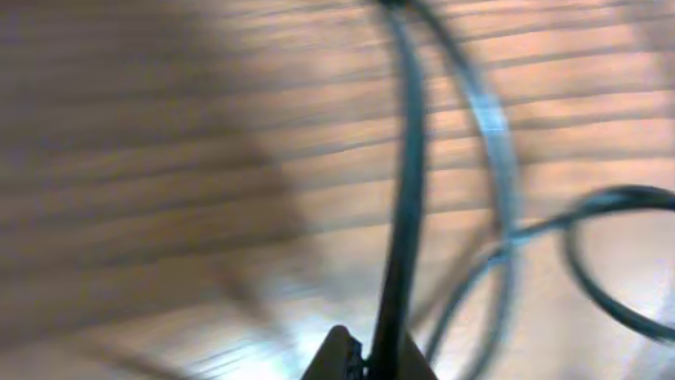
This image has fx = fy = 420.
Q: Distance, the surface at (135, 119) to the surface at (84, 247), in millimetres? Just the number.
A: 37
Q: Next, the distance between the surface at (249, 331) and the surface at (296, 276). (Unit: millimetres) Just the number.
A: 21
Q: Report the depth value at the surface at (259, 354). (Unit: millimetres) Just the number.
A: 126
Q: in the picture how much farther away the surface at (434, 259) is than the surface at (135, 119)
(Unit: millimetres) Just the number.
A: 21
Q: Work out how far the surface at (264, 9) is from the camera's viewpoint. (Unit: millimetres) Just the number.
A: 132
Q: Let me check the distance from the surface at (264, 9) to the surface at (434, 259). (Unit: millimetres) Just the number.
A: 97
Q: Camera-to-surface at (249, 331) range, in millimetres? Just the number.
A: 125
